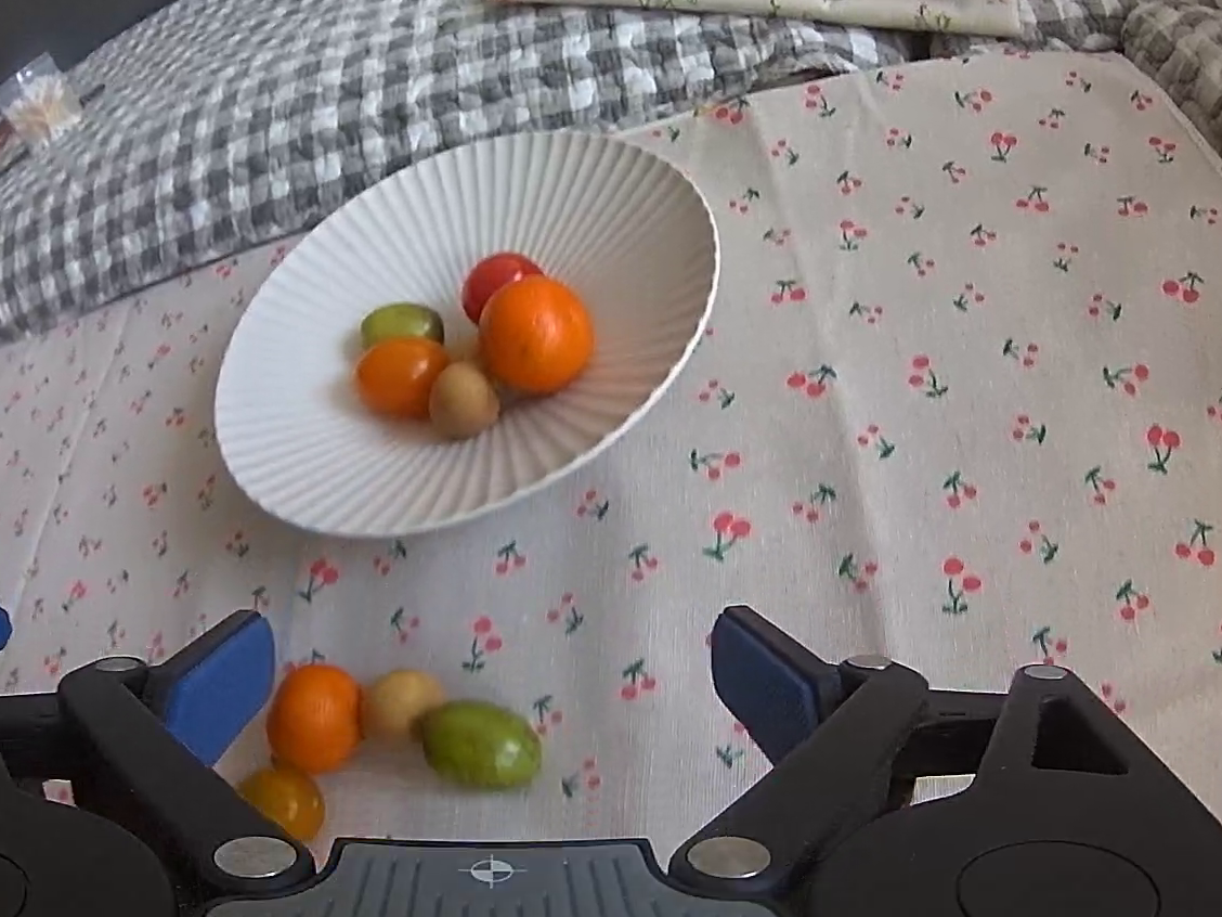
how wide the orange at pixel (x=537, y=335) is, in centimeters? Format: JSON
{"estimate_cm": 4}
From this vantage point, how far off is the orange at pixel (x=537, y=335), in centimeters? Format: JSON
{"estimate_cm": 28}
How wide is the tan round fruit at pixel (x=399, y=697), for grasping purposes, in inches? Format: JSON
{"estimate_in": 1}
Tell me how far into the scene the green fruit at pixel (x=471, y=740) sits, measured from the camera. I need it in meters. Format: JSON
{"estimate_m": 0.22}
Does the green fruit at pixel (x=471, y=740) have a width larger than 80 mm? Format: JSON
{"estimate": false}
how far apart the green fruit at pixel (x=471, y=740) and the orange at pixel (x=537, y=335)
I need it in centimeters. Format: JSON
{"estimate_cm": 13}
